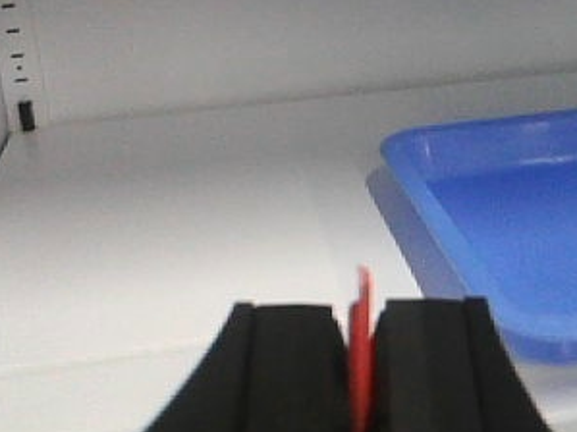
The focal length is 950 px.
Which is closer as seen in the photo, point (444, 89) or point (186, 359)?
point (186, 359)

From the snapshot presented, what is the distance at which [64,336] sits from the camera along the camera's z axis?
484mm

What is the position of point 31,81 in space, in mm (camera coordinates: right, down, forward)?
(-202, -107, 764)

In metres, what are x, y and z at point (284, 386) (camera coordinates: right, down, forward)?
(0.000, 0.017, 0.099)

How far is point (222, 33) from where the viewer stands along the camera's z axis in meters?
0.769

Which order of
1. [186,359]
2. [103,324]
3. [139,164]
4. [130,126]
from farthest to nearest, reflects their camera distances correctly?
[130,126] → [139,164] → [103,324] → [186,359]

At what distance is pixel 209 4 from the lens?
75.8 centimetres

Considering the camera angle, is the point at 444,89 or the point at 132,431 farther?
the point at 444,89

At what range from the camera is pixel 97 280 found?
0.536 meters

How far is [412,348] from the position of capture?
104 millimetres

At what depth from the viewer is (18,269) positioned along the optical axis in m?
0.555

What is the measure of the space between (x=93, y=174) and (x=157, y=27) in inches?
5.96

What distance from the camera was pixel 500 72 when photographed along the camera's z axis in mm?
809

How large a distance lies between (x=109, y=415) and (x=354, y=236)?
0.620 feet

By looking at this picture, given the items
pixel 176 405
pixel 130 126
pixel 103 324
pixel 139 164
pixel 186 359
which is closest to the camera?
pixel 176 405

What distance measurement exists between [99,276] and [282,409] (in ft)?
1.492

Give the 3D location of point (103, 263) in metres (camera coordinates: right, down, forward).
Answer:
(-0.104, 0.026, 0.553)

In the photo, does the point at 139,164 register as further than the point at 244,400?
Yes

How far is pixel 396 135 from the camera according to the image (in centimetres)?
60.9

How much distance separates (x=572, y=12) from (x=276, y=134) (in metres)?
0.288

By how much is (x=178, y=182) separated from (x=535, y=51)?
0.348 m

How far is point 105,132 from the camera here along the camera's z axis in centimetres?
75.3
